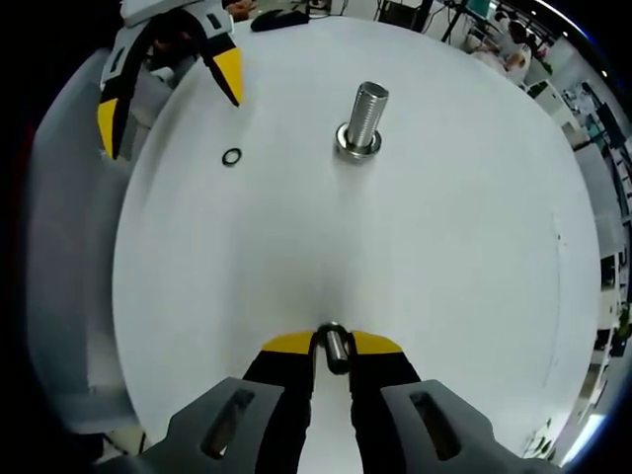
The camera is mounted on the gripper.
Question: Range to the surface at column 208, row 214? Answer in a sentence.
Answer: The scene depth at the surface at column 208, row 214 is 14.3cm.

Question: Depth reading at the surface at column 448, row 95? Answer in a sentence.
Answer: Along the camera's viewing axis, the surface at column 448, row 95 is 19.5cm out.

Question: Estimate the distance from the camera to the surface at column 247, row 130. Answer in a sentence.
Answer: The distance from the camera to the surface at column 247, row 130 is 16.0cm.

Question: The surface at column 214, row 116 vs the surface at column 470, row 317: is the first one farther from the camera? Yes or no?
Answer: Yes.

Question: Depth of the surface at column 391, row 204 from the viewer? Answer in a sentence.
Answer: The surface at column 391, row 204 has a depth from the camera of 15.2cm.

